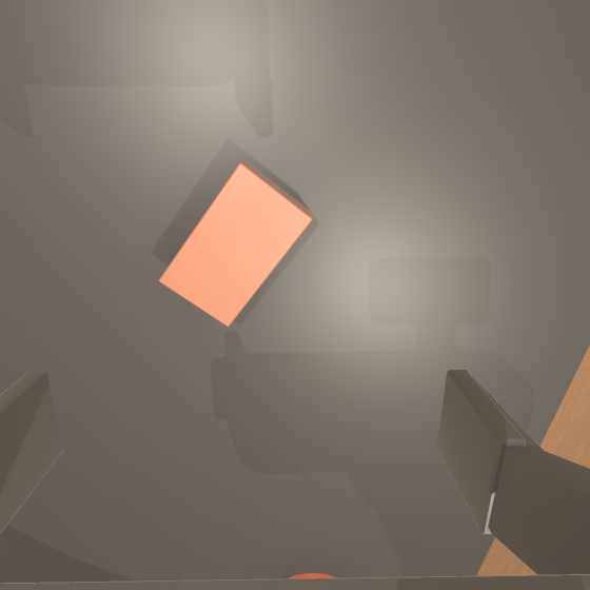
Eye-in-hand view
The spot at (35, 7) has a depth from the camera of 223 mm.
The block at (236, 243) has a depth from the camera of 243 mm.
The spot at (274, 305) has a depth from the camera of 288 mm.
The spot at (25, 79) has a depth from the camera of 235 mm.
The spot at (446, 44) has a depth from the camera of 233 mm.
